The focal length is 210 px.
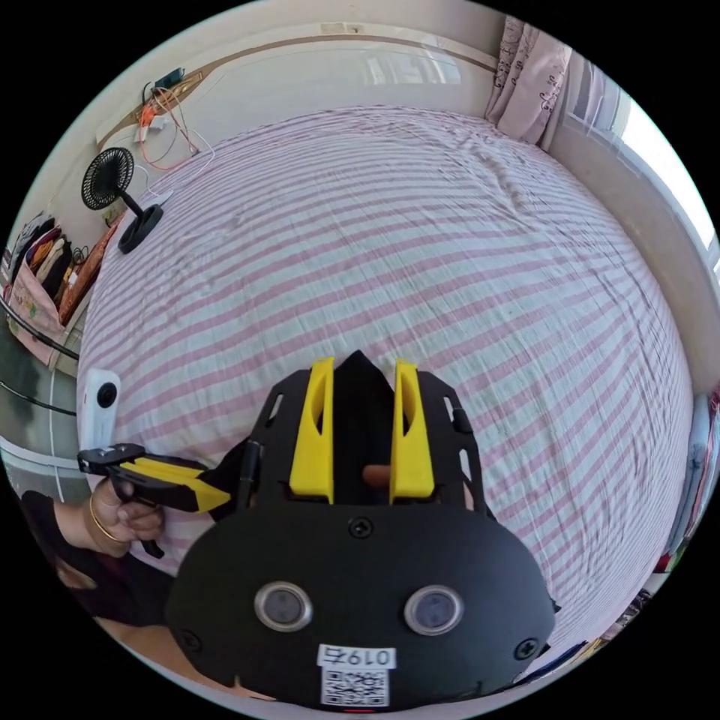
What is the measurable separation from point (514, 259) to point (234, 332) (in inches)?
13.94

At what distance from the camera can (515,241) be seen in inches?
8.93

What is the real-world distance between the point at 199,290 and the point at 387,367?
255mm

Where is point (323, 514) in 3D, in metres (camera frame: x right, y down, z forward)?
(-0.010, 0.039, 0.046)

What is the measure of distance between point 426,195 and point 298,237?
0.209 m

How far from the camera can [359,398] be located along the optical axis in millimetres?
174

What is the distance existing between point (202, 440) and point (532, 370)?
34.2 cm

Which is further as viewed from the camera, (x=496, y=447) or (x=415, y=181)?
(x=415, y=181)

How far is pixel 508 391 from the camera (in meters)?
0.170

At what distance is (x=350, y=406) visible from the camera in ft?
0.566

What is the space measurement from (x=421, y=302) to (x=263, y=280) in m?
0.174

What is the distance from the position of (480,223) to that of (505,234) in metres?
0.042

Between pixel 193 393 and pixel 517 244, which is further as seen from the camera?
pixel 517 244

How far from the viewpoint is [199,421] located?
0.170 m

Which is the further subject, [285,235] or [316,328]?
[285,235]

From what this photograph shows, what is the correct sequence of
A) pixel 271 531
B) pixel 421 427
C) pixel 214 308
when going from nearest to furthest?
pixel 271 531 → pixel 421 427 → pixel 214 308

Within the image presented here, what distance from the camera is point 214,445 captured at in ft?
0.539

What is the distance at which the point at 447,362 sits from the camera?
0.594 ft

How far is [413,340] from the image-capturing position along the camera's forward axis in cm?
18.8

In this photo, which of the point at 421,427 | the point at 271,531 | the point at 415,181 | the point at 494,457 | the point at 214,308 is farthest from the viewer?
the point at 415,181

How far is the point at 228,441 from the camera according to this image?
16.6cm

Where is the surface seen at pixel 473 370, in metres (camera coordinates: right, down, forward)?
(0.102, 0.005, 0.178)

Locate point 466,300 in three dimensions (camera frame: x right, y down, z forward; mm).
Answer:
(109, -68, 198)
